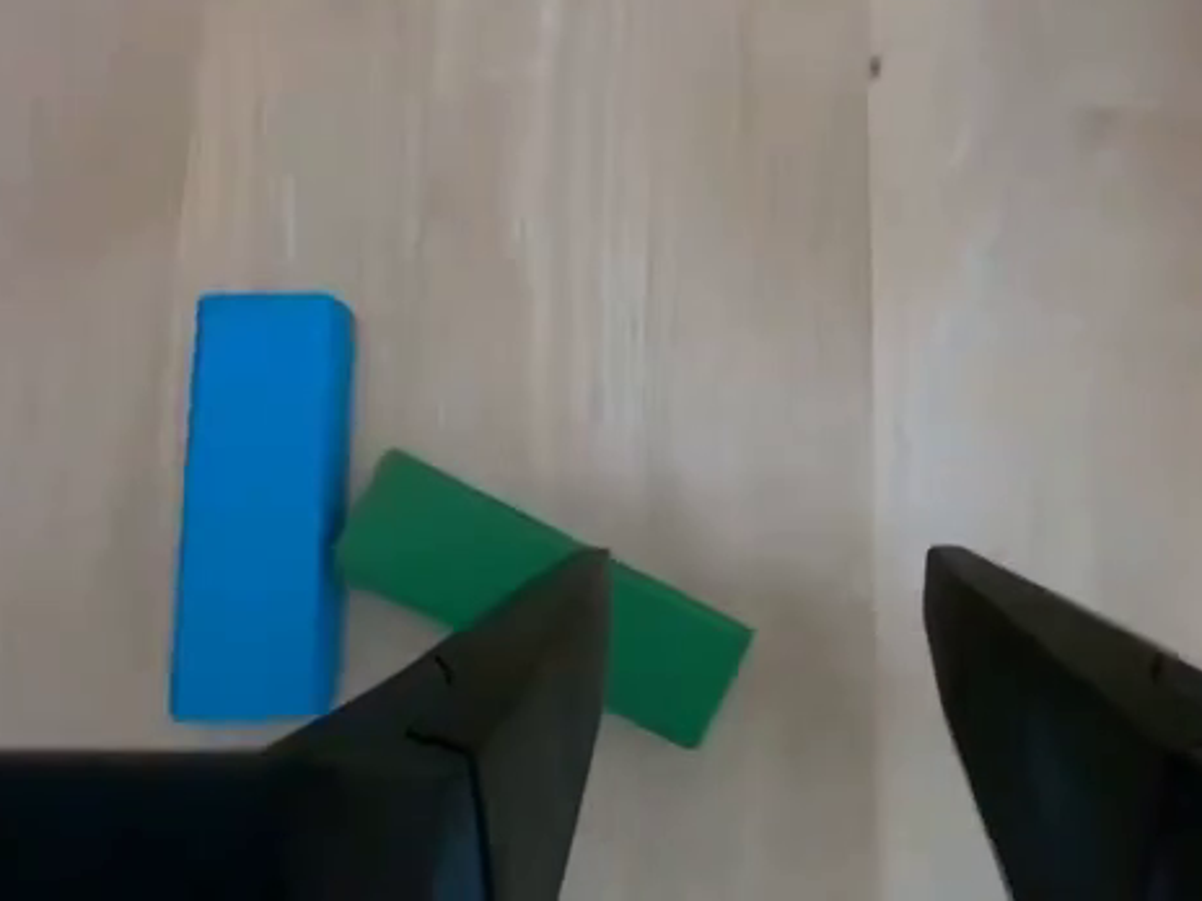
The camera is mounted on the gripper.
Input: Could you tell me how long the blue bar is in the real world in cm? Tell me briefly.
Output: Judging from the image, the blue bar is about 7.4 cm long.
